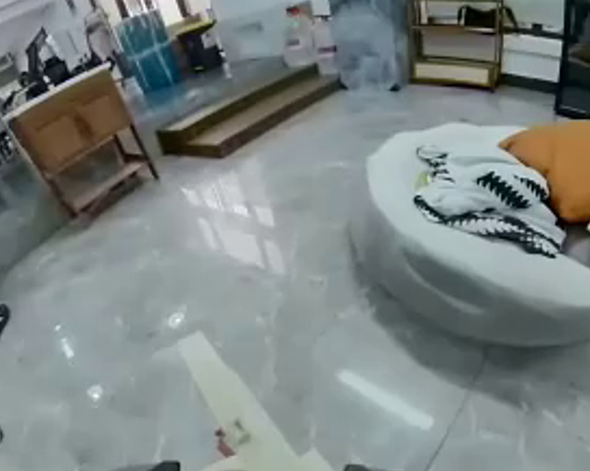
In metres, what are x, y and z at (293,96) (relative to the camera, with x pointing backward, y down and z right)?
(-2.552, -1.069, 0.003)

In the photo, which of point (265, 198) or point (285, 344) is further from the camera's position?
point (265, 198)

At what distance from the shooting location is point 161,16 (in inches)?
138.04

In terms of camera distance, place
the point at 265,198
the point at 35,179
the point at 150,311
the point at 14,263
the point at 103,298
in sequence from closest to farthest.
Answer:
the point at 150,311 < the point at 103,298 < the point at 265,198 < the point at 14,263 < the point at 35,179

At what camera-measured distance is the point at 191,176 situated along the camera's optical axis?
6.459 feet

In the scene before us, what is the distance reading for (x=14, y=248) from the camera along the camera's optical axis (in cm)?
169.4

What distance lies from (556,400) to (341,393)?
519 mm

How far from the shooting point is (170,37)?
3.700m

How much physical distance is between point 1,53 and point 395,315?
10.448m

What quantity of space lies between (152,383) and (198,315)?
0.267 m

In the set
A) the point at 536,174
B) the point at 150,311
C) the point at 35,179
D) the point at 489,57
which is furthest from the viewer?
the point at 489,57

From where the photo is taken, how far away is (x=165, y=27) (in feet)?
11.752

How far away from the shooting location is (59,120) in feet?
4.983

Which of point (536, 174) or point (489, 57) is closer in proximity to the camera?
point (536, 174)

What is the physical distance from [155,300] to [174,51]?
3.718m

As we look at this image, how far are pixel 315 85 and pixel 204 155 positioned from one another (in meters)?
1.168

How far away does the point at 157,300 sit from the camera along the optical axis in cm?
112.5

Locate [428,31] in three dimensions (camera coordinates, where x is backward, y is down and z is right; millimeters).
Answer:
(-2568, -1701, 1095)

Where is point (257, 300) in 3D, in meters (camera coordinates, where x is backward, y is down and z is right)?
(-1.029, 0.205, -0.120)

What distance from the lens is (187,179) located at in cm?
195.2

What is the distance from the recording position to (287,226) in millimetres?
1327

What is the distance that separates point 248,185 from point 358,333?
1065 millimetres

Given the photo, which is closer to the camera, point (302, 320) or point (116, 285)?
point (302, 320)
